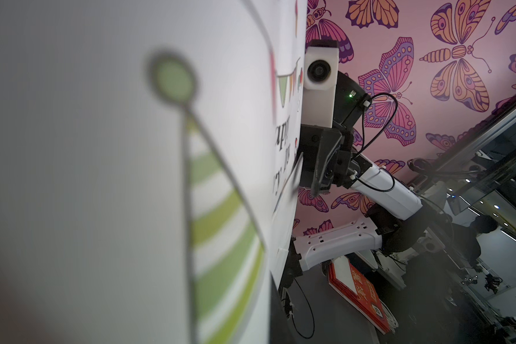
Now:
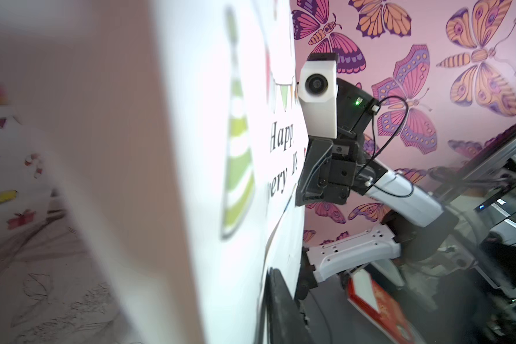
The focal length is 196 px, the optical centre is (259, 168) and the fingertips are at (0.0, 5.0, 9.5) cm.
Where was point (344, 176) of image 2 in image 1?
[339, 165]
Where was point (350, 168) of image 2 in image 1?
[345, 157]
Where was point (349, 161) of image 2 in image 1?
[345, 150]
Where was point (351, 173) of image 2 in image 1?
[346, 162]
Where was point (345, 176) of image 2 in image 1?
[340, 165]
